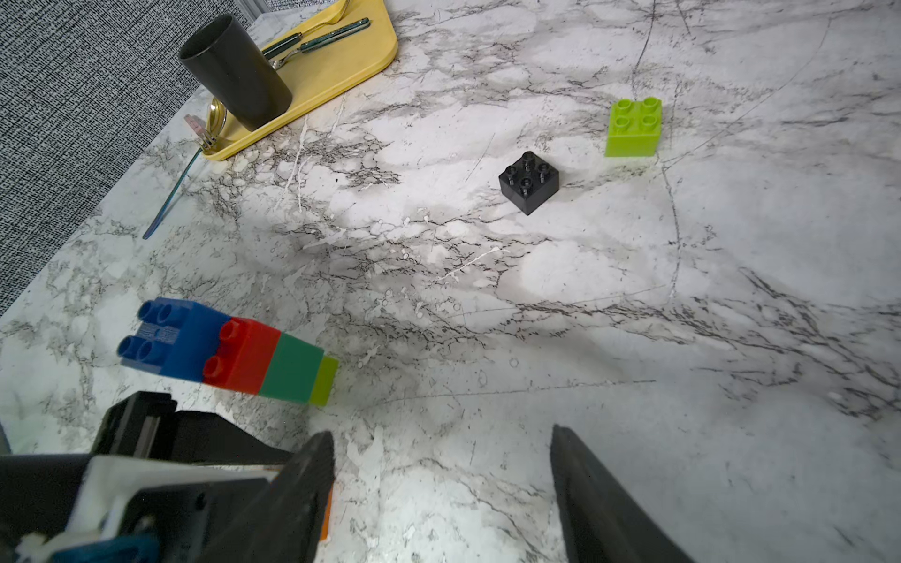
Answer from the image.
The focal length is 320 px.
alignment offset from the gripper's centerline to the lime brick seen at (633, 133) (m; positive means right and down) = [0.134, -0.071]
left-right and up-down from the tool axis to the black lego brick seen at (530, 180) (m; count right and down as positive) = [0.064, -0.041]
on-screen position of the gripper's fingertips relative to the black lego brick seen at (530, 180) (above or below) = below
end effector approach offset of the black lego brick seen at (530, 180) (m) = 0.171
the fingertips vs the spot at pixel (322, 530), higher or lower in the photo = higher
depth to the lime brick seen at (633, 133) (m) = 0.221
